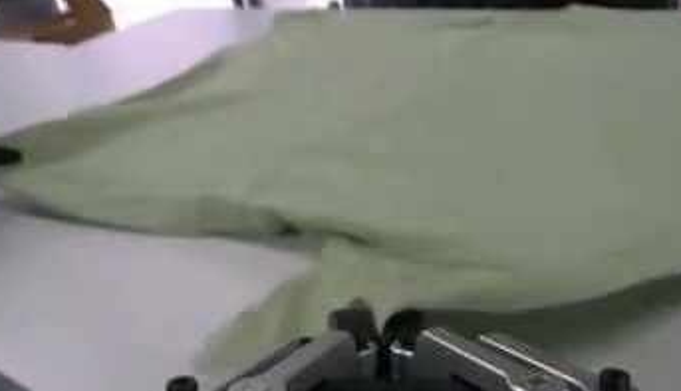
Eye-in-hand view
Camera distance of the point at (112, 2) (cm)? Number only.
299.5

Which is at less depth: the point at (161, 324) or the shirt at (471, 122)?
point at (161, 324)

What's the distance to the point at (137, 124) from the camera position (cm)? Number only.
57.5

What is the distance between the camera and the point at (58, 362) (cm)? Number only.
33.2

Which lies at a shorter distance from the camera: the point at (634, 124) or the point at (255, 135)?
point at (634, 124)

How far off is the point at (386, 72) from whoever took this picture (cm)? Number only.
59.3

